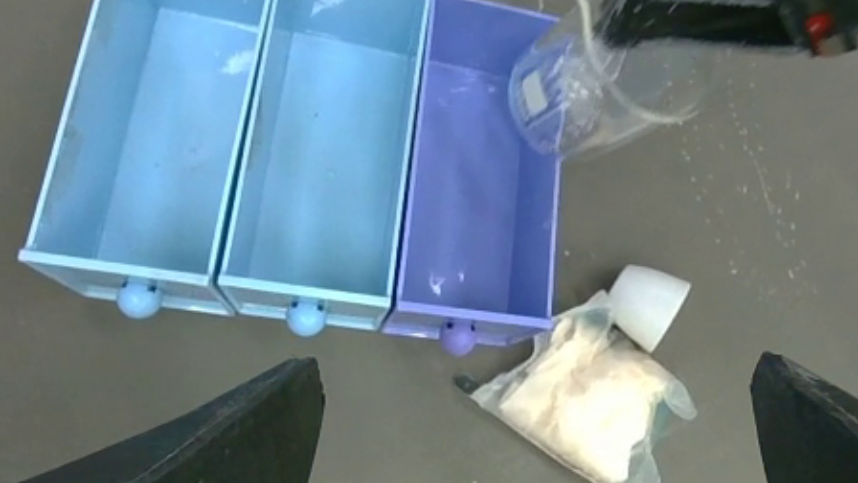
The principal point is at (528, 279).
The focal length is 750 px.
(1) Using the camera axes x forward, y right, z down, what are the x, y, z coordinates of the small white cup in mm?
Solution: (413, 66, 10)
